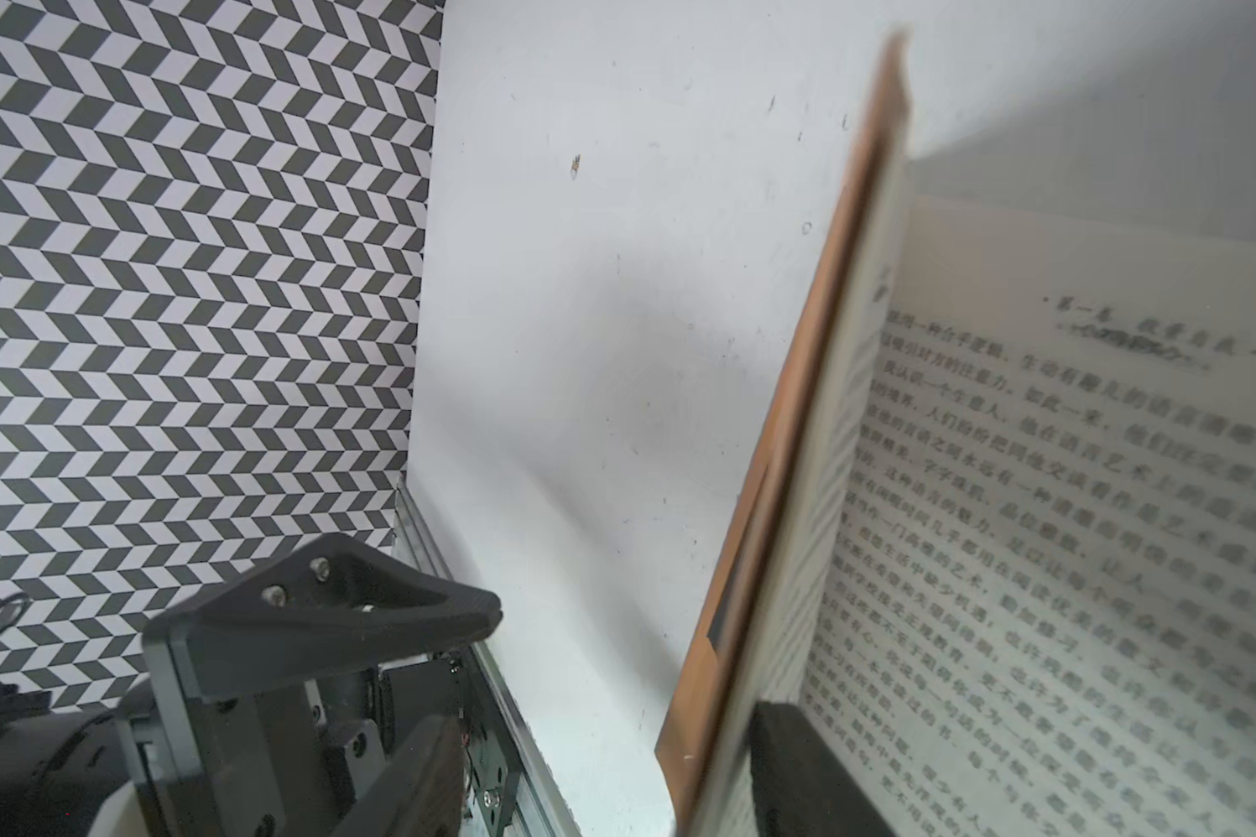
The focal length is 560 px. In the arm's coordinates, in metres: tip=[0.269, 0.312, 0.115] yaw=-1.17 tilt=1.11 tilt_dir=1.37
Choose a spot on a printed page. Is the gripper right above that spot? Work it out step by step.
Printed page: pixel (1072, 539)
Spot straight below the gripper: (556, 726)
Offset right in the image ≈ 0.036 m
Offset up in the image ≈ 0.027 m
Image right, in the arm's axes = (cos(yaw), sin(yaw)) = (cos(-1.17), sin(-1.17)) = (0.390, -0.921)
Image up, in the arm's axes = (-sin(yaw), cos(yaw)) = (0.921, 0.390)
Move = offset right · image right + offset up · image up = 0.036 · (0.390, -0.921) + 0.027 · (0.921, 0.390) = (0.039, -0.023) m
Goal = tip + move = (0.269, 0.312) + (0.039, -0.023) = (0.308, 0.289) m
Distance to move = √(0.039² + (-0.023)²) = 0.045 m
Lined up (within 0.02 m)? 0.045 ≥ 0.02, so no
